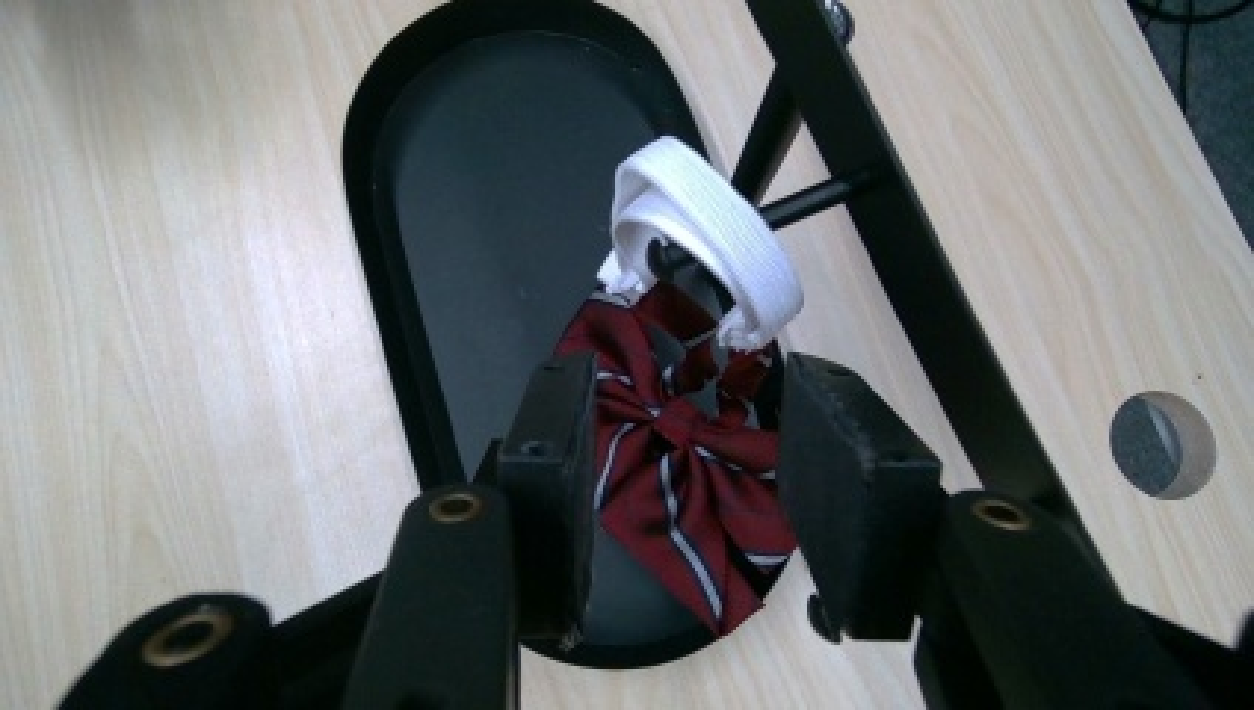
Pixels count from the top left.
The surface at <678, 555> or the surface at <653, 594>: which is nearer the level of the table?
surface at <653, 594>
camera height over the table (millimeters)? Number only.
289
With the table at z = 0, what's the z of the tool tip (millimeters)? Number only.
178
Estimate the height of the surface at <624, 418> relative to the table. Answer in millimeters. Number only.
27
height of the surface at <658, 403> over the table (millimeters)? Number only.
36
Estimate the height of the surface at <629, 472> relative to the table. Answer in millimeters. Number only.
22
